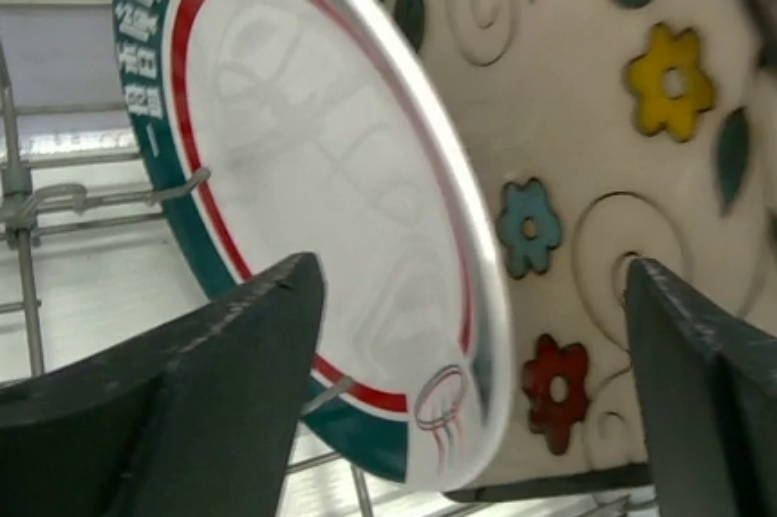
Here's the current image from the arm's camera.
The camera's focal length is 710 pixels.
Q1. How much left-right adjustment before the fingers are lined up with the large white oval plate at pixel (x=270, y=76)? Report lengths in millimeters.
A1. 64 mm to the left

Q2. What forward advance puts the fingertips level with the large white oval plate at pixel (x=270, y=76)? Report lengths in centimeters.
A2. Roughly 8.2 cm

